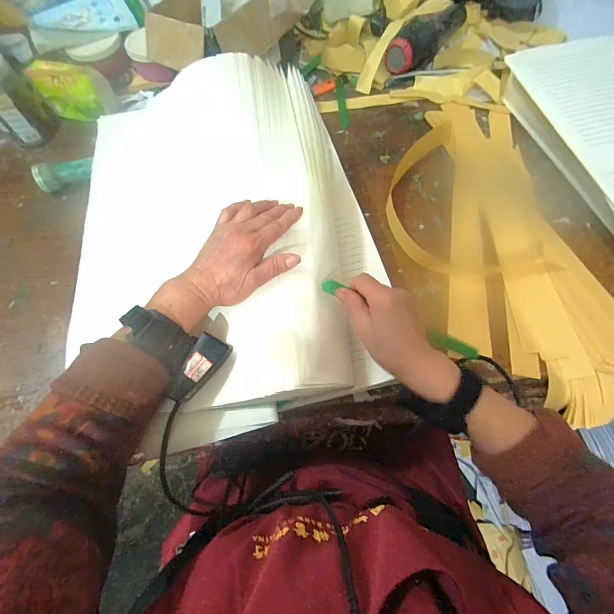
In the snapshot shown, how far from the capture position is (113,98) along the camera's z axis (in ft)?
2.187

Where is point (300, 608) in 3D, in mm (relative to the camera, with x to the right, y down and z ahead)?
(-4, 176, 190)

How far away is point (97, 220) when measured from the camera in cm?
44.9

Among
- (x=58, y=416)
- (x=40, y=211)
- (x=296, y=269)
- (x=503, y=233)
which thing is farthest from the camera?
(x=40, y=211)

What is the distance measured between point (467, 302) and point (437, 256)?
8.7 cm

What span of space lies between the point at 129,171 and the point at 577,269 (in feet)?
2.217

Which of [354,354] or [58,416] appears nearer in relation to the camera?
[58,416]

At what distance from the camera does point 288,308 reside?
331 millimetres

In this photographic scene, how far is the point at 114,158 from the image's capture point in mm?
488

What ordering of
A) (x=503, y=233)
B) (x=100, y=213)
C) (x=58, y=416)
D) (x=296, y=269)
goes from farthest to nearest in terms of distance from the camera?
(x=503, y=233), (x=100, y=213), (x=296, y=269), (x=58, y=416)

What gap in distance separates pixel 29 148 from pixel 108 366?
655 mm

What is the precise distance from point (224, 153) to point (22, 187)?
0.453 m

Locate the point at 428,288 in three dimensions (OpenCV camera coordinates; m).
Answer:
(0.184, -0.028, 0.489)

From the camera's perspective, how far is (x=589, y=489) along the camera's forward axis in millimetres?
249

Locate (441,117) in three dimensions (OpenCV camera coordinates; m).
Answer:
(0.271, -0.382, 0.651)

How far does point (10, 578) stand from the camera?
0.603 ft

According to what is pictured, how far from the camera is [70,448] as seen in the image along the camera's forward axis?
0.801ft

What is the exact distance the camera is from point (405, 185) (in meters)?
0.575

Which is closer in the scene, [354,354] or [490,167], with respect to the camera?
[354,354]

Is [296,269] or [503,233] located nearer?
[296,269]

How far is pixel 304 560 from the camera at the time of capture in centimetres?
23.1

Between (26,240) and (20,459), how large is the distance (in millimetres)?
492

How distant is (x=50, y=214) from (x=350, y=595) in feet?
2.336
